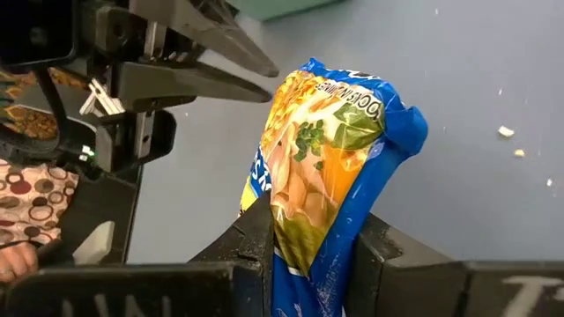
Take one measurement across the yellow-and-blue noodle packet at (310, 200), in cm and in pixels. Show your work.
True size: about 6.7 cm
Edge pixels: (271, 286), (370, 74)
Apparent size = sqrt((370 - 271)^2 + (286 - 74)^2) = 234 px
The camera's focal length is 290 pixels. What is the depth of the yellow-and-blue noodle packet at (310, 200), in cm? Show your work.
Depth = focal length * true size / apparent size = 290 * 6.7 / 234 = 8.3 cm
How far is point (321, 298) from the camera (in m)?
0.076
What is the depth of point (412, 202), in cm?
14.1
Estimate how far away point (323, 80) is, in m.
0.098
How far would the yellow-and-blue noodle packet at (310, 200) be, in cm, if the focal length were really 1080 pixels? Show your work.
Depth = focal length * true size / apparent size = 1080 * 6.7 / 234 = 30.9 cm
